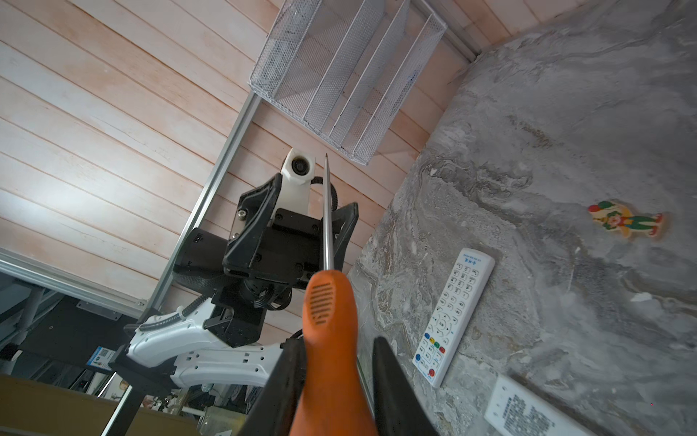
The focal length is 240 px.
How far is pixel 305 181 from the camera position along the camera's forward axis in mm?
280

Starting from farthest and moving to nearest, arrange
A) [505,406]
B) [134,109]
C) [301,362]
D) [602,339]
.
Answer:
[134,109], [505,406], [602,339], [301,362]

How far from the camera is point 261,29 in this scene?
57.2cm

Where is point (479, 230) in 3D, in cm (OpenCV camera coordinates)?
(23.4, 2.4, 38.5)

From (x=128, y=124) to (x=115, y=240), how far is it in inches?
11.04

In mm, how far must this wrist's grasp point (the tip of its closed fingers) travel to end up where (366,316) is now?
480

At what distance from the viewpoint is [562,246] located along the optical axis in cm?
28.0

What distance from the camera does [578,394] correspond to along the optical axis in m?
0.221

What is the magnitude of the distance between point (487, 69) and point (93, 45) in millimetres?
872

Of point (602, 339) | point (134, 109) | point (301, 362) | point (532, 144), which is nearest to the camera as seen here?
point (301, 362)

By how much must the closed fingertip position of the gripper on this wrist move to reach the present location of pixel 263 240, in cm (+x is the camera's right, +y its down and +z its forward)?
(-6.3, -2.8, 13.2)

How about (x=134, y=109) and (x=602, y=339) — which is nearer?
(x=602, y=339)

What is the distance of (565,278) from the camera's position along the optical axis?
265 millimetres

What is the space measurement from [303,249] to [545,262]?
11.23 inches

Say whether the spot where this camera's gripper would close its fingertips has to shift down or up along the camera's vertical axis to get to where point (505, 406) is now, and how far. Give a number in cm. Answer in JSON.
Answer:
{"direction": "down", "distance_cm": 13.2}

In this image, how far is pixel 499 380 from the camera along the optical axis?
26.2 centimetres

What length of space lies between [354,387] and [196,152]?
67.5cm

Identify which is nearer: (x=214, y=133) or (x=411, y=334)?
(x=411, y=334)

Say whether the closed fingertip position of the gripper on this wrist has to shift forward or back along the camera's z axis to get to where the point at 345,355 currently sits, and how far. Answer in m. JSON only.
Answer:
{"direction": "back", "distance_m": 0.022}

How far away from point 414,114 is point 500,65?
0.216 meters

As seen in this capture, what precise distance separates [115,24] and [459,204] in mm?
793

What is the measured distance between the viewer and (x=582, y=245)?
0.264 meters

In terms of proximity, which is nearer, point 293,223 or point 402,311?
point 293,223

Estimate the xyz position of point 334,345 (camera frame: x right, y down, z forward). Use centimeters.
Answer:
(0.1, 3.7, 7.4)

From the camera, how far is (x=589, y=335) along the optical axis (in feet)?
0.755

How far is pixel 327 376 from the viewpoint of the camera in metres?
0.068

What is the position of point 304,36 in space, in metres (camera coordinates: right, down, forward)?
(-0.062, -0.373, 0.546)
